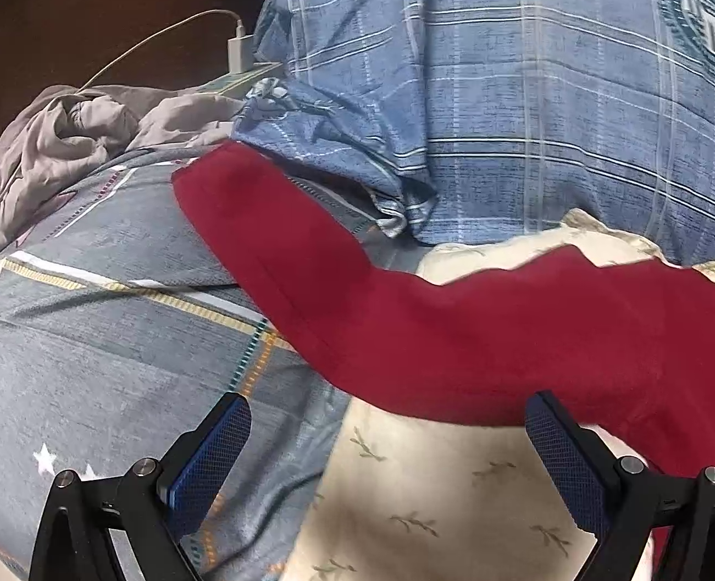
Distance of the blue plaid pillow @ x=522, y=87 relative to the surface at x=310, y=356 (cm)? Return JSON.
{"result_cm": 30}
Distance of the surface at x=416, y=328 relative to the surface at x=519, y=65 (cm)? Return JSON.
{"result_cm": 27}
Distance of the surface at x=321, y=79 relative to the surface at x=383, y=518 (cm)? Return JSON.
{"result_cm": 39}
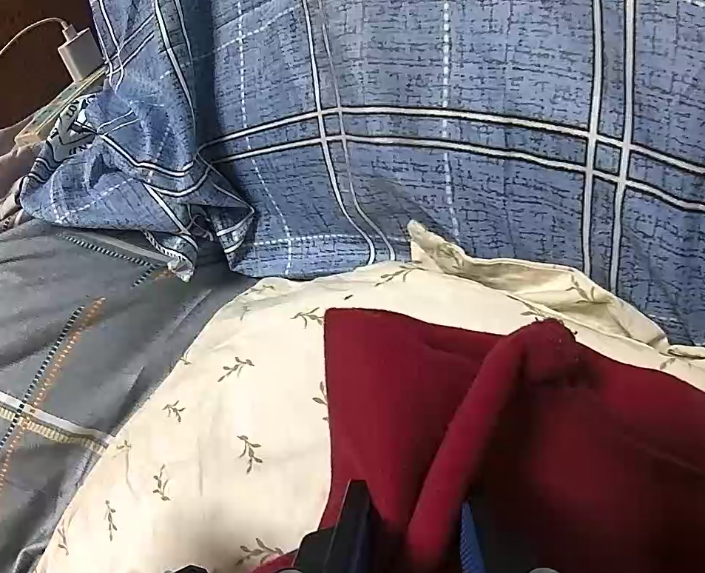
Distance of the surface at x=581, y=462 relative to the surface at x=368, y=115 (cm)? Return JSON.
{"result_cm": 18}
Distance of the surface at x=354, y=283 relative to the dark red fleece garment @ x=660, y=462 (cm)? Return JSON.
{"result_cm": 17}
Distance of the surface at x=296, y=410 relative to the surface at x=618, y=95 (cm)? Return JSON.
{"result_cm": 19}
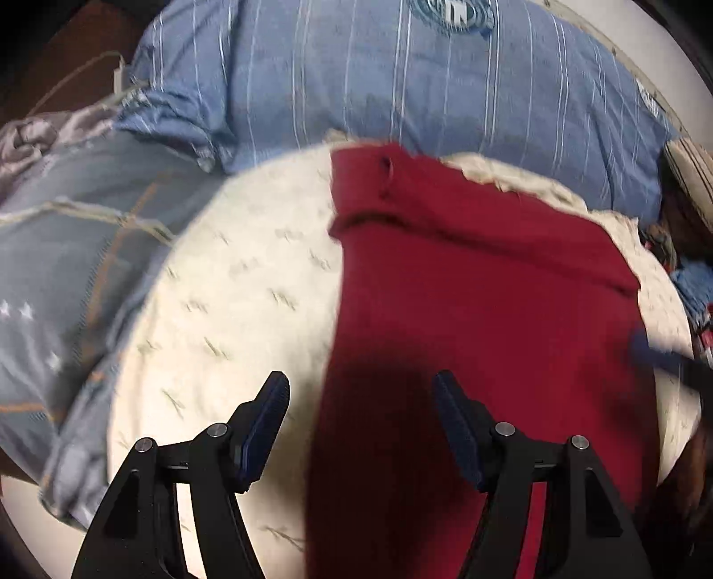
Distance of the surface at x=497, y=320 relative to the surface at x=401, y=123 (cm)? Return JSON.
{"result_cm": 32}
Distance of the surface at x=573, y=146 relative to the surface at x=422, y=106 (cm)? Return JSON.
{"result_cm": 32}
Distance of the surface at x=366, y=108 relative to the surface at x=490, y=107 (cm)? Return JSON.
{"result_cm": 20}
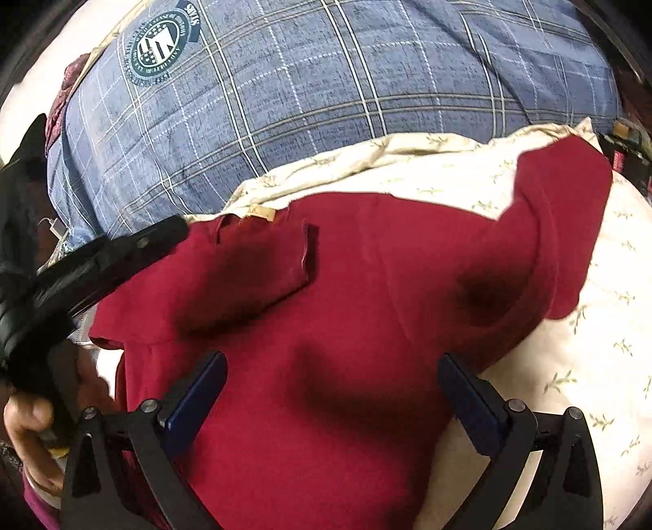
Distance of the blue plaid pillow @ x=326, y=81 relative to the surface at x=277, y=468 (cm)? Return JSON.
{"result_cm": 34}
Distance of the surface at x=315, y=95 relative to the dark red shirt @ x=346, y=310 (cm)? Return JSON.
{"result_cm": 23}
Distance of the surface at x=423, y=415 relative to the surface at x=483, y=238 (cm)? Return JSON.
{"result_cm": 11}
